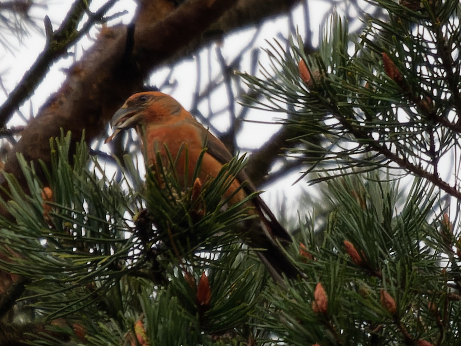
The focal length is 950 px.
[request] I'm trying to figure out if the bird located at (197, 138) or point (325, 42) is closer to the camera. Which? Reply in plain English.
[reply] Of the two, the bird located at (197, 138) and point (325, 42), the one nearest the camera is point (325, 42).
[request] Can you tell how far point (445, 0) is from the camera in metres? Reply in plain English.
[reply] Point (445, 0) sits 0.414 meters from the camera.
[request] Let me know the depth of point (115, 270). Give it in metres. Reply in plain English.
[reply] Point (115, 270) lies at roughly 0.408 meters from the camera.
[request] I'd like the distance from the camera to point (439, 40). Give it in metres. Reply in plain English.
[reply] The z-distance from the camera to point (439, 40) is 0.412 meters.
